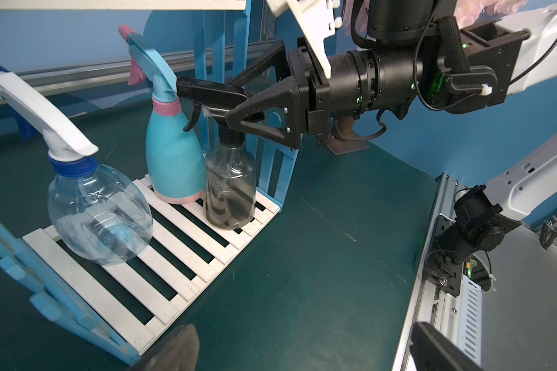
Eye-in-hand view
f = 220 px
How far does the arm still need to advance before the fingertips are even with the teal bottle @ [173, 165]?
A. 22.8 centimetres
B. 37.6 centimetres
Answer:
A
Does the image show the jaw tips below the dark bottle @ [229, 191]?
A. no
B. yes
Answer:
B
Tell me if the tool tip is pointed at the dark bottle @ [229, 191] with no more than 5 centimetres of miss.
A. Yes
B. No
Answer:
B
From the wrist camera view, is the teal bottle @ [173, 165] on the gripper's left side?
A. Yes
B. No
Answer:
A
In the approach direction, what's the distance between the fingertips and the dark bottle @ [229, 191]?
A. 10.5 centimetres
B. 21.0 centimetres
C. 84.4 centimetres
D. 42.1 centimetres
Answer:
B
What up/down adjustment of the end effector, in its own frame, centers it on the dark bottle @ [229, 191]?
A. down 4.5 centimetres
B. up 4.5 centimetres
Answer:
A
